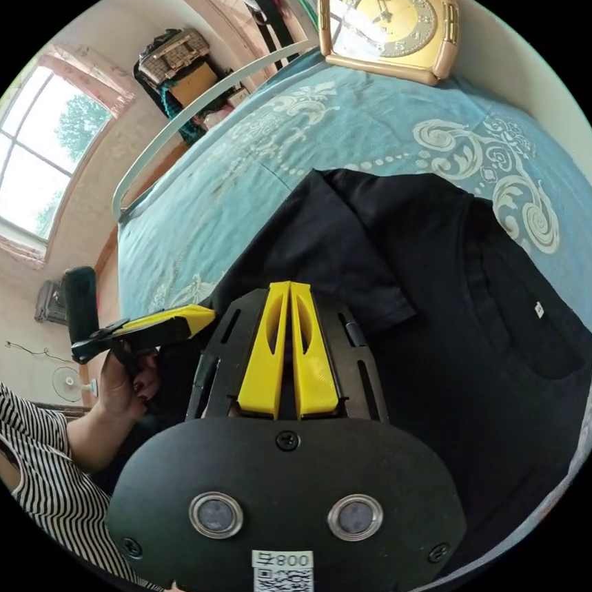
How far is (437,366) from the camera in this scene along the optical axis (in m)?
0.15

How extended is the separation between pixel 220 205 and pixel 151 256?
234 mm

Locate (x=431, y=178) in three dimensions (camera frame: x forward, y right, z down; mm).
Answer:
(178, 171, -144)

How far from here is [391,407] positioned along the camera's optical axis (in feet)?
0.50

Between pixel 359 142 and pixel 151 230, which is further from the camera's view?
pixel 151 230

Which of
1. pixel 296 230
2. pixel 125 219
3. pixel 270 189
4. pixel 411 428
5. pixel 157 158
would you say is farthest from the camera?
pixel 157 158

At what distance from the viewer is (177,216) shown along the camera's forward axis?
38.4 centimetres

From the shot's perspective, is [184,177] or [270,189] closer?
[270,189]

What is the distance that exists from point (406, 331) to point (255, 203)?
0.28m

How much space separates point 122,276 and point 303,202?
0.58m

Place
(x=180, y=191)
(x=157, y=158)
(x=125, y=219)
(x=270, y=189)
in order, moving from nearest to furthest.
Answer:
(x=270, y=189)
(x=180, y=191)
(x=125, y=219)
(x=157, y=158)

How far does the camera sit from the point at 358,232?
0.637 feet

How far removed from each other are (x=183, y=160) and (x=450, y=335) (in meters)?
0.78

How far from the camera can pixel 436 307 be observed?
0.16 meters

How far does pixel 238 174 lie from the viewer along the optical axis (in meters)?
0.33

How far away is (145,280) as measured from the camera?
37.4 cm

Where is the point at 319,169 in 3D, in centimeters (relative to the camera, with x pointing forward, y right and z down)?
(26.2, 3.8, -19.6)

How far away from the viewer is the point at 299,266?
220 millimetres

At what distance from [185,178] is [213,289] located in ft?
1.29

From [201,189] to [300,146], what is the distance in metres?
0.25

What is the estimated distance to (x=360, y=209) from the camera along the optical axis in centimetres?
20.5

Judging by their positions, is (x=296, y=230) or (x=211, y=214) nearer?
(x=296, y=230)

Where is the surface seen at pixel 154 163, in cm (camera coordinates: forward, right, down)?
(187.7, -198.5, -186.4)
